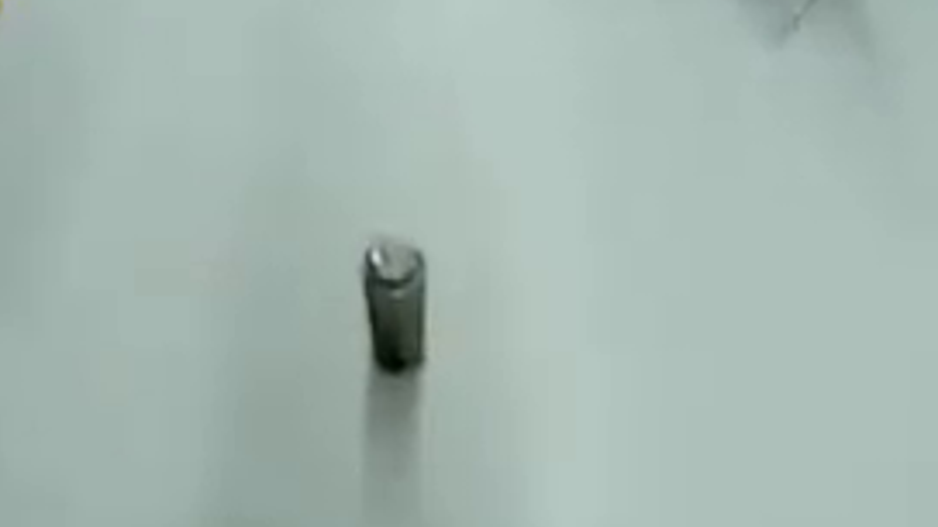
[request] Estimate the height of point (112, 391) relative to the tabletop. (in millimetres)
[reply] About 0 mm
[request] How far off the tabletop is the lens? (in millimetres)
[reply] About 203 mm
